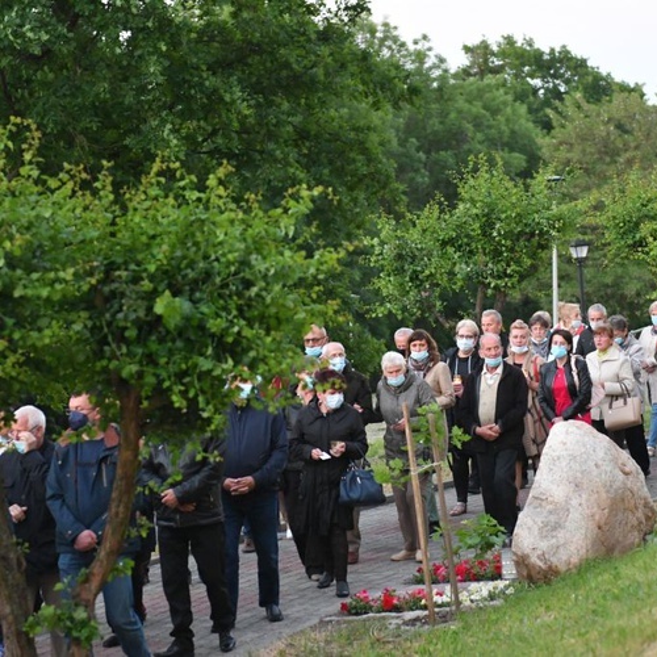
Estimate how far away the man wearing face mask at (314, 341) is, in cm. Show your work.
Edges: (322, 327), (307, 356)
True size ≈ 33.8 cm
Apparent size = sqrt((322 - 307)^2 + (356 - 327)^2) = 33 px
Focal length ≈ 1560 px
Depth = focal length * true size / apparent size = 1560 * 33.8 / 33 = 1597.8 cm
